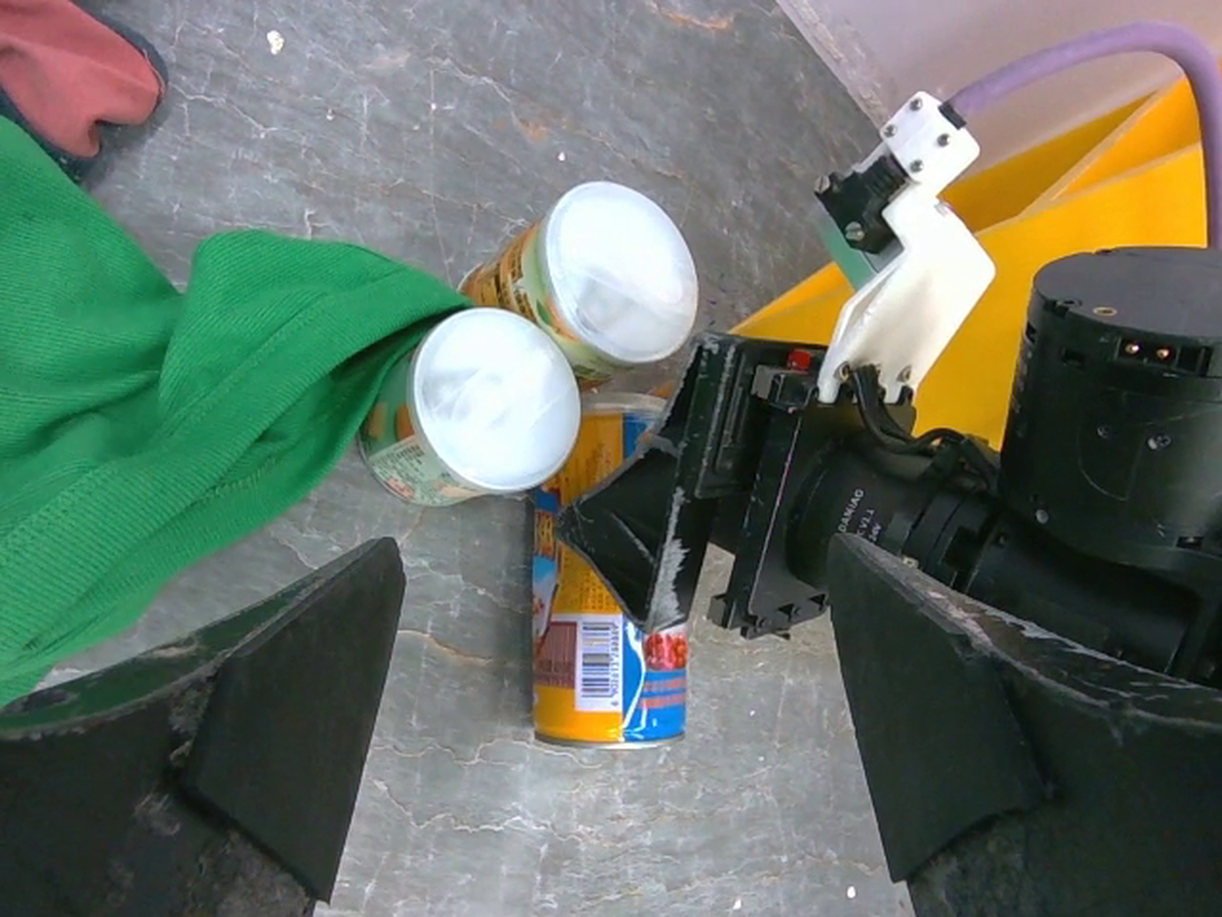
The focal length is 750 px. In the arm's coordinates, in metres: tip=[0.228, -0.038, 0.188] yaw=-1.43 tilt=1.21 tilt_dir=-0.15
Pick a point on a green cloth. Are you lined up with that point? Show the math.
Green cloth: at (172, 419)
Where the gripper would land if it went straight down: (326, 594)
Offset right in the picture ≈ -0.063 m
Offset up in the picture ≈ 0.051 m
Picture right, in the arm's axes = (cos(yaw), sin(yaw)) = (cos(-1.43), sin(-1.43)) = (0.140, -0.990)
Picture up, in the arm's axes = (-sin(yaw), cos(yaw)) = (0.990, 0.140)
Move = offset right * picture right + offset up * picture up = -0.063 * (0.140, -0.990) + 0.051 * (0.990, 0.140) = (0.042, 0.070) m
Target = tip + move = (0.228, -0.038) + (0.042, 0.070) = (0.270, 0.032) m
Length of the move = sqrt(0.042^2 + 0.070^2) = 0.082 m
Lined up (within 0.02 m)? 0.082 >= 0.02, so no
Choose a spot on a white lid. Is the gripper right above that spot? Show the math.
White lid: at (617, 258)
Where the gripper would land if it went straight down: (326, 594)
Offset right in the picture ≈ 0.074 m
Offset up in the picture ≈ 0.128 m
Picture right, in the arm's axes = (cos(yaw), sin(yaw)) = (cos(-1.43), sin(-1.43)) = (0.140, -0.990)
Picture up, in the arm's axes = (-sin(yaw), cos(yaw)) = (0.990, 0.140)
Move = offset right * picture right + offset up * picture up = 0.074 * (0.140, -0.990) + 0.128 * (0.990, 0.140) = (0.137, -0.055) m
Target = tip + move = (0.228, -0.038) + (0.137, -0.055) = (0.365, -0.093) m
Length of the move = sqrt(0.137^2 + (-0.055)^2) = 0.148 m
Lined up (within 0.02 m)? 0.148 >= 0.02, so no
